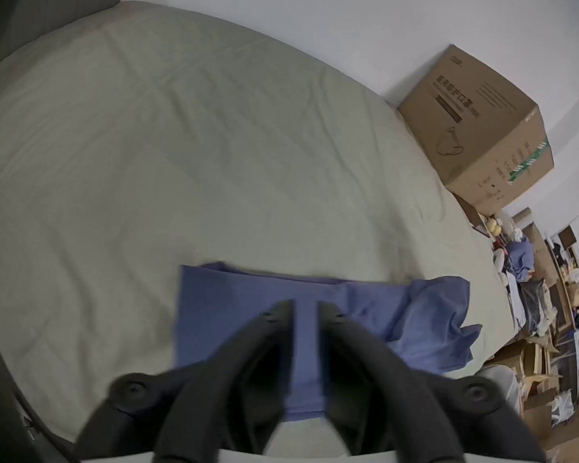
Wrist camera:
distance the surface at x=138, y=105 to the surface at x=422, y=198 = 26 in
distance from camera to the surface at x=313, y=95 = 21 in
the surface at x=230, y=319 compared to the surface at x=138, y=105, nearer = The surface at x=230, y=319
closer to viewer the surface at x=334, y=10 vs the surface at x=362, y=332 = The surface at x=362, y=332
estimated depth of the surface at x=171, y=64 = 13 in
the surface at x=422, y=198 distance from lens = 21 in
the surface at x=171, y=64 to the surface at x=313, y=95 straight line = 14 in
